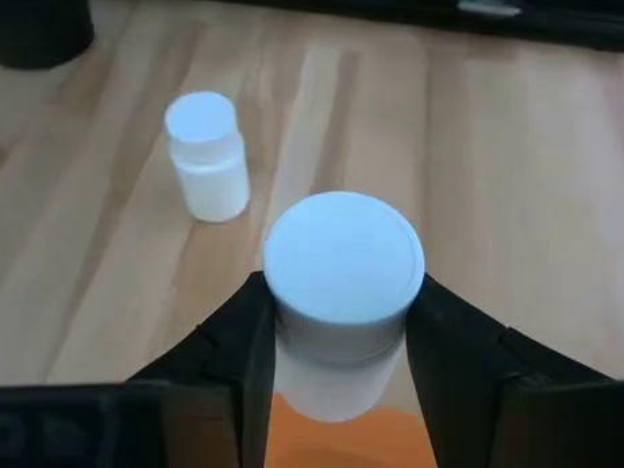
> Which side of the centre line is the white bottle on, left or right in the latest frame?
left
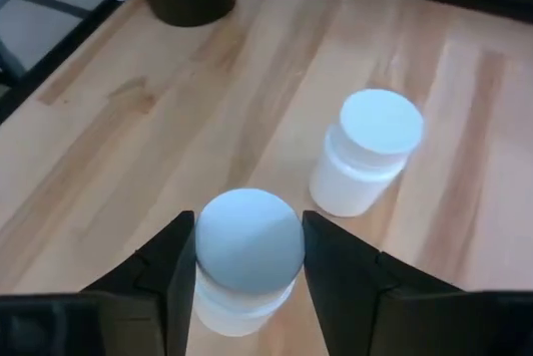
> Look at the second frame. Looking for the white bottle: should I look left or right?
right
